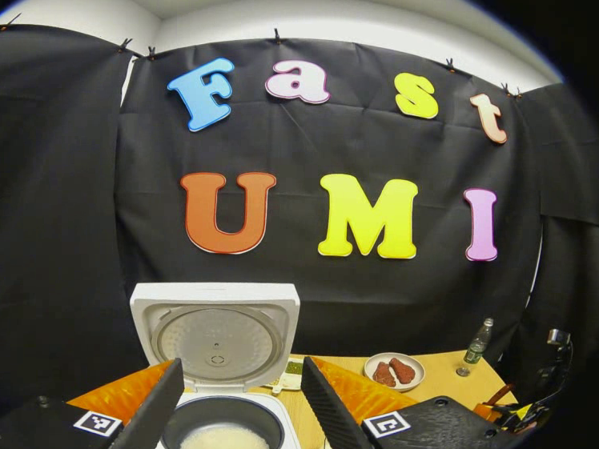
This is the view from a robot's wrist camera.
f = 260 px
| the surface at (x=457, y=199)/the surface at (x=91, y=256) closer to camera | The surface at (x=91, y=256). |
| 3D dist the surface at (x=457, y=199) to the surface at (x=359, y=269) | 466 mm. |
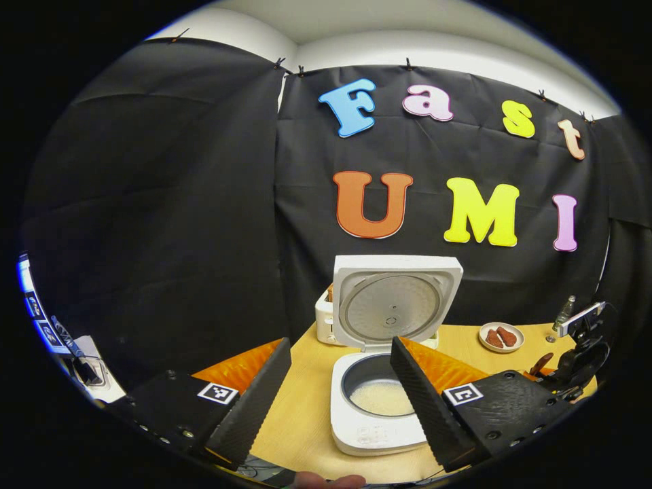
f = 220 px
| the surface at (x=341, y=291)/the white appliance at (x=324, y=319) closer to camera | The surface at (x=341, y=291). |
| 3D dist the surface at (x=503, y=302) to the white appliance at (x=324, y=319) | 765 mm. |
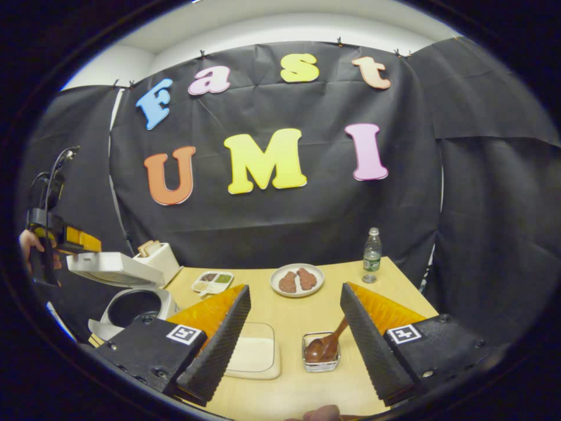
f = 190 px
| 3D dist the surface at (x=335, y=138) to the surface at (x=191, y=166) | 708 mm. |
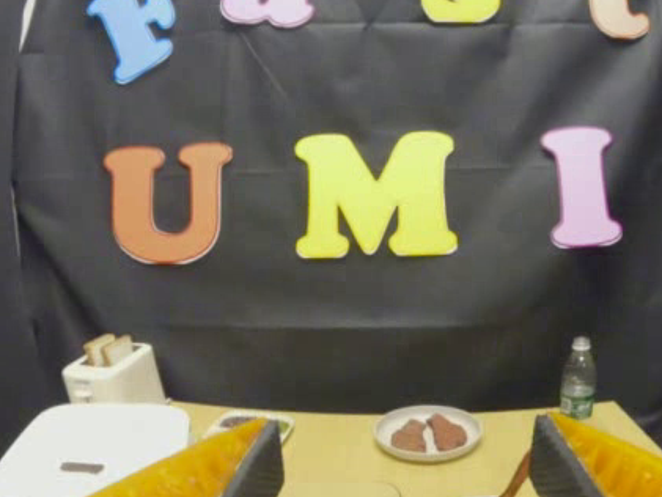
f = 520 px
| 3D dist the bottle at (x=577, y=379) to the toaster at (x=112, y=375) | 847 mm. |
